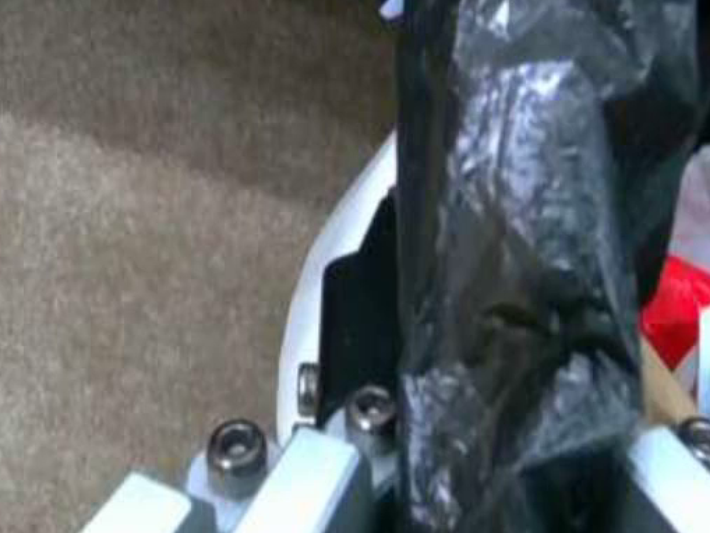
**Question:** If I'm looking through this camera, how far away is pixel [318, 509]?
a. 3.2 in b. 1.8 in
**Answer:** a

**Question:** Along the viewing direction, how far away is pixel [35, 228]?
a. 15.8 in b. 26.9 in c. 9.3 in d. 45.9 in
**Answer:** a

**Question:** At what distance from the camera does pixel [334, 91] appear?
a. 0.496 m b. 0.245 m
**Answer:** a

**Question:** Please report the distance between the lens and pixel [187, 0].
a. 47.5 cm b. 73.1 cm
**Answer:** a

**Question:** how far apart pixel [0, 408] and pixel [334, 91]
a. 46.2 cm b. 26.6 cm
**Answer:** b

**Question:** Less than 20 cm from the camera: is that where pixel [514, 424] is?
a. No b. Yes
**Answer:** b

